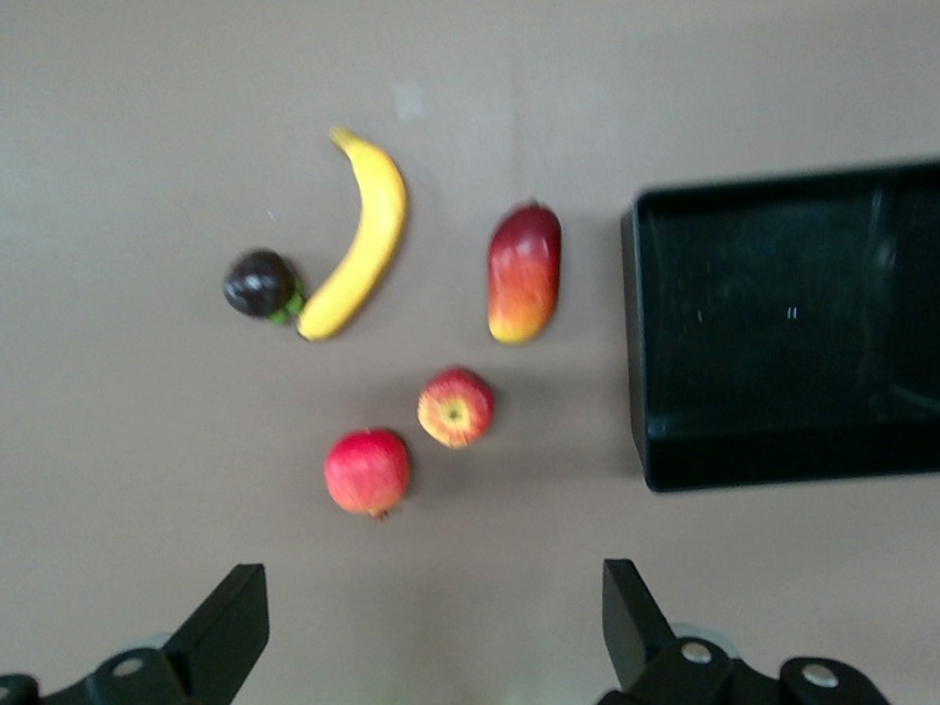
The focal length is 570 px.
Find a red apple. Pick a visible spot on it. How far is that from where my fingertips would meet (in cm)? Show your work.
Where the fingertips would meet: at (438, 574), depth ~ 16.4 cm
Red apple: at (458, 403), depth ~ 49.7 cm
Ahead = object depth - fingertip depth = 49.7 - 16.4 = 33.3 cm
Right of the fingertips ~ -0.3 cm
Down from the fingertips ~ -2.4 cm
Straight-line distance = sqrt(ahead**2 + right**2 + down**2) = sqrt(33.3**2 + (-0.3)**2 + (-2.4)**2) = 33.4 cm
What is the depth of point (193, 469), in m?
0.59
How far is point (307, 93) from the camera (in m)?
0.50
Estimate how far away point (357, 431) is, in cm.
57.1
